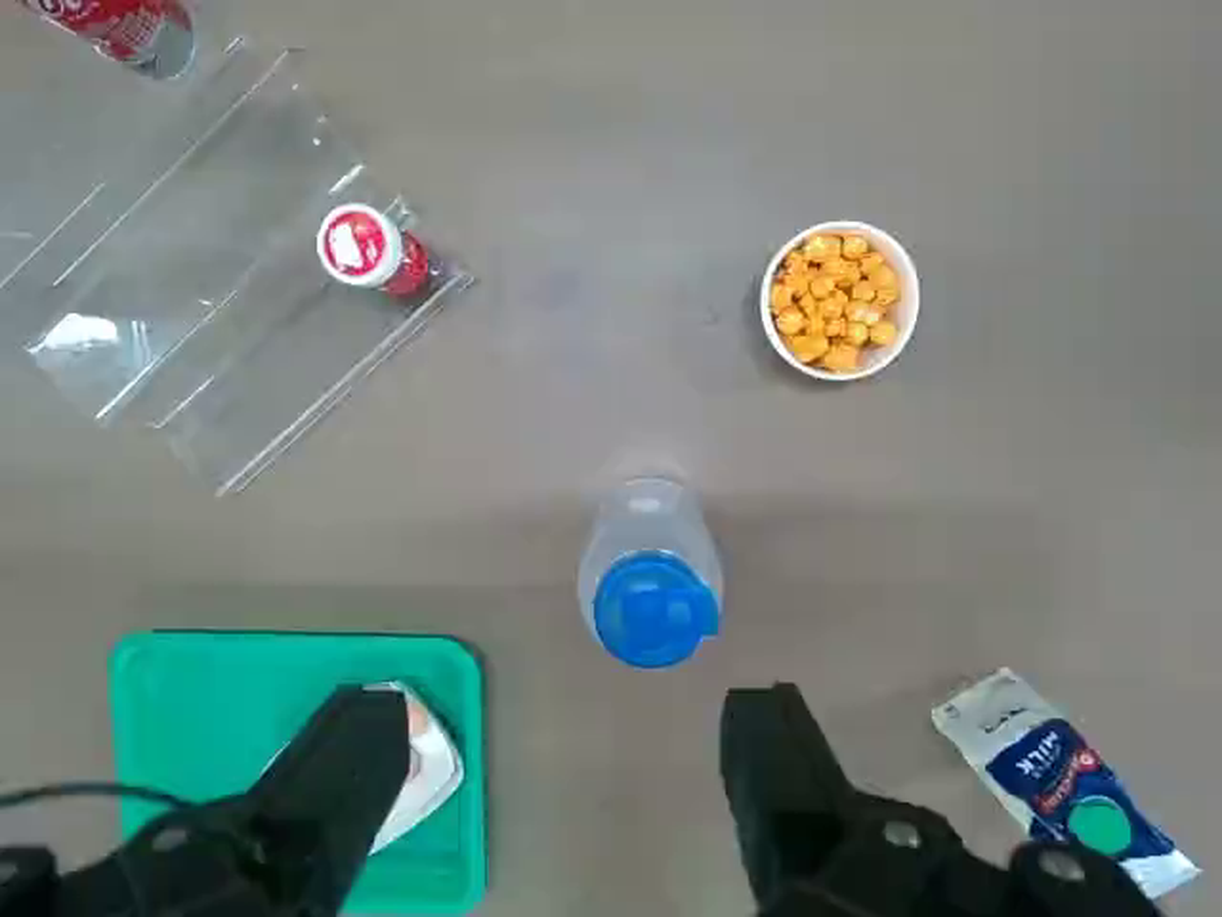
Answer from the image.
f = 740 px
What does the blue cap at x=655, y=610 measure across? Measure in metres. 0.064
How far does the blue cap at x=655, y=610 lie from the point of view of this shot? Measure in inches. 15.5
